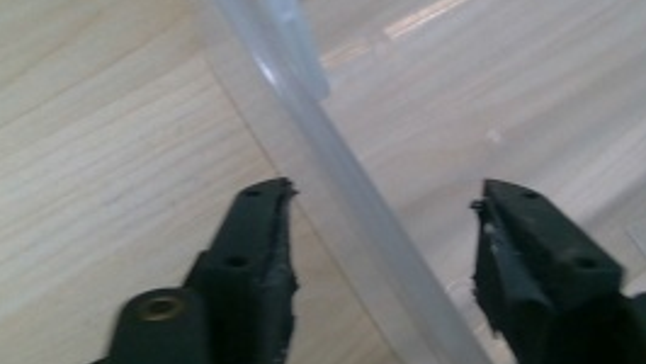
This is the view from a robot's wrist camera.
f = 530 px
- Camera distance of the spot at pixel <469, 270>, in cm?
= 18.1
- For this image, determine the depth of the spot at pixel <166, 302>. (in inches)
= 2.9
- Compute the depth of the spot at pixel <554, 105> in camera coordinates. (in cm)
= 20.0
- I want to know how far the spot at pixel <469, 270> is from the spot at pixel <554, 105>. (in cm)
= 7.4
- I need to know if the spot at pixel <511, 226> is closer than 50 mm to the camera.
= no
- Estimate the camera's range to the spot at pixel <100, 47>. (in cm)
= 20.0
